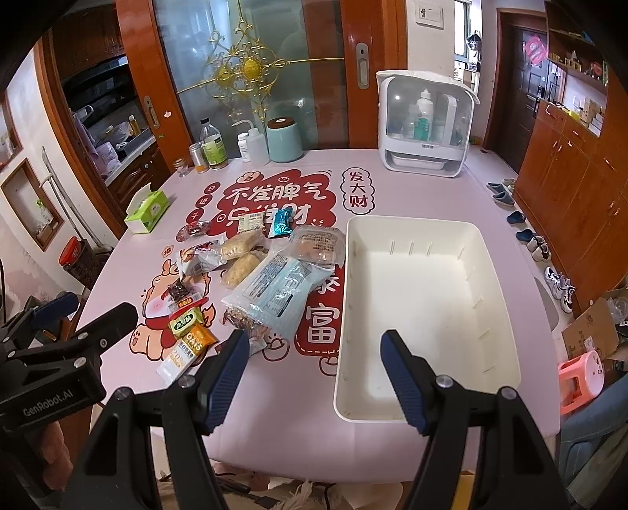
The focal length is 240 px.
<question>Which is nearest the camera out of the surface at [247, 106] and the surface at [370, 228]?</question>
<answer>The surface at [370, 228].</answer>
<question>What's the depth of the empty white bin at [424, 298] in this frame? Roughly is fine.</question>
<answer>38 cm.</answer>
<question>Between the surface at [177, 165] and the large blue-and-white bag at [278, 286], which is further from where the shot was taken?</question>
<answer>The surface at [177, 165].</answer>
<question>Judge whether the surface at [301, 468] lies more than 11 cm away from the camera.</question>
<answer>Yes.</answer>
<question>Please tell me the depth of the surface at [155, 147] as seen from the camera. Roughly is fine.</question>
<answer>140 cm.</answer>
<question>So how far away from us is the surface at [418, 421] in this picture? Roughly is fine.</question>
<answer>7 cm.</answer>
